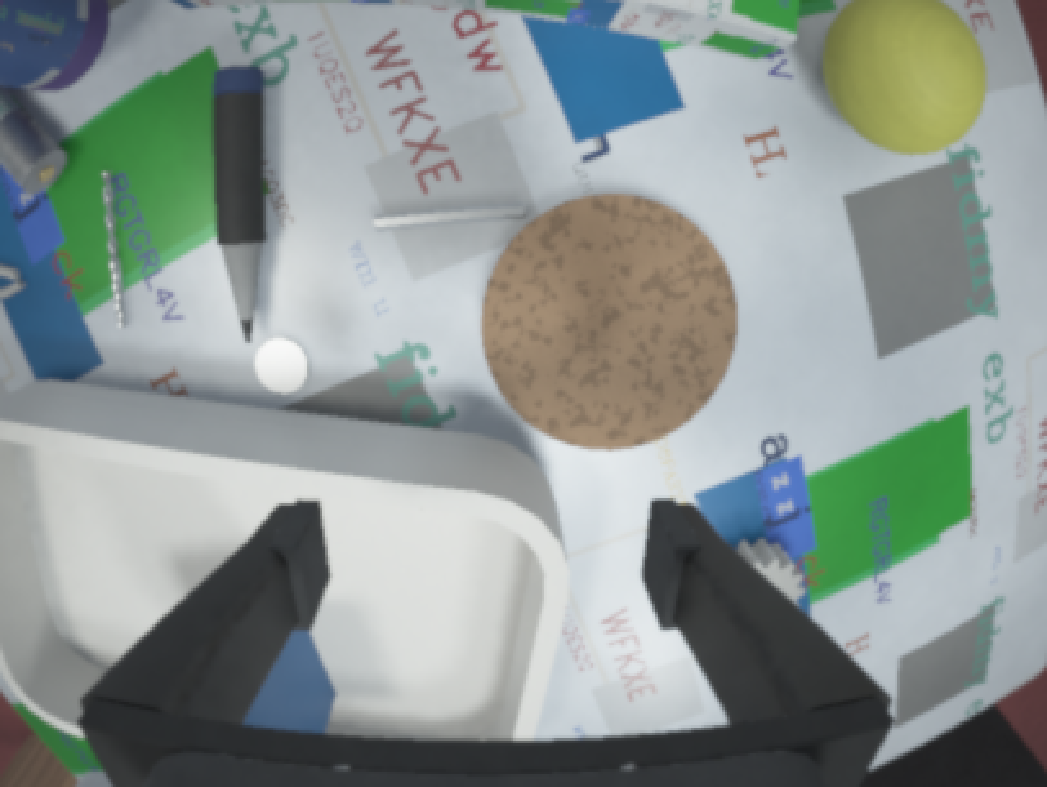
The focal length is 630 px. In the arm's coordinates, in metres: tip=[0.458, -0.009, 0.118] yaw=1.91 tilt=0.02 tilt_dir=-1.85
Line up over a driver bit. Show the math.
Driver bit: pixel (450, 215)
Spot straight below the gripper: (489, 414)
Gap right in the picture ~ -0.012 m
Gap up in the picture ~ 0.069 m
Picture right, in the arm's axes = (cos(yaw), sin(yaw)) = (cos(1.91), sin(1.91)) = (-0.333, 0.943)
Picture up, in the arm's axes = (-sin(yaw), cos(yaw)) = (-0.943, -0.333)
Move = gap right * picture right + gap up * picture up = -0.012 * (-0.333, 0.943) + 0.069 * (-0.943, -0.333) = (-0.061, -0.034) m
New position = tip + move = (0.458, -0.009) + (-0.061, -0.034) = (0.397, -0.043) m
Length of the move = sqrt((-0.061)**2 + (-0.034)**2) = 0.070 m
Lined up before the move (within 0.02 m)? 0.070 >= 0.02, so no
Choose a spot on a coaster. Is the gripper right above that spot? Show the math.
Coaster: pixel (609, 321)
Spot straight below the gripper: (489, 414)
Gap right in the picture ~ 0.040 m
Gap up in the picture ~ 0.035 m
Picture right, in the arm's axes = (cos(yaw), sin(yaw)) = (cos(1.91), sin(1.91)) = (-0.333, 0.943)
Picture up, in the arm's axes = (-sin(yaw), cos(yaw)) = (-0.943, -0.333)
Move = gap right * picture right + gap up * picture up = 0.040 * (-0.333, 0.943) + 0.035 * (-0.943, -0.333) = (-0.046, 0.026) m
New position = tip + move = (0.458, -0.009) + (-0.046, 0.026) = (0.412, 0.017) m
Length of the move = sqrt((-0.046)**2 + 0.026**2) = 0.053 m
Lined up (within 0.02 m)? 0.053 >= 0.02, so no
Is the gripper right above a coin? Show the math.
Coin: pixel (282, 365)
Spot straight below the gripper: (489, 414)
Gap right in the picture ~ -0.072 m
Gap up in the picture ~ 0.018 m
Picture right, in the arm's axes = (cos(yaw), sin(yaw)) = (cos(1.91), sin(1.91)) = (-0.333, 0.943)
Picture up, in the arm's axes = (-sin(yaw), cos(yaw)) = (-0.943, -0.333)
Move = gap right * picture right + gap up * picture up = -0.072 * (-0.333, 0.943) + 0.018 * (-0.943, -0.333) = (0.007, -0.074) m
New position = tip + move = (0.458, -0.009) + (0.007, -0.074) = (0.465, -0.083) m
Length of the move = sqrt(0.007**2 + (-0.074)**2) = 0.074 m
Lined up (within 0.02 m)? 0.074 >= 0.02, so no
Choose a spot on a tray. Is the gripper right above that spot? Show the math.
Tray: pixel (156, 535)
Spot straight below the gripper: (489, 414)
Gap right in the picture ~ -0.140 m
Gap up in the picture ~ -0.054 m
Picture right, in the arm's axes = (cos(yaw), sin(yaw)) = (cos(1.91), sin(1.91)) = (-0.333, 0.943)
Picture up, in the arm's axes = (-sin(yaw), cos(yaw)) = (-0.943, -0.333)
Move = gap right * picture right + gap up * picture up = -0.140 * (-0.333, 0.943) + (-0.054) * (-0.943, -0.333) = (0.098, -0.114) m
New position = tip + move = (0.458, -0.009) + (0.098, -0.114) = (0.556, -0.123) m
Length of the move = sqrt(0.098**2 + (-0.114)**2) = 0.150 m
Lined up (within 0.02 m)? 0.150 >= 0.02, so no
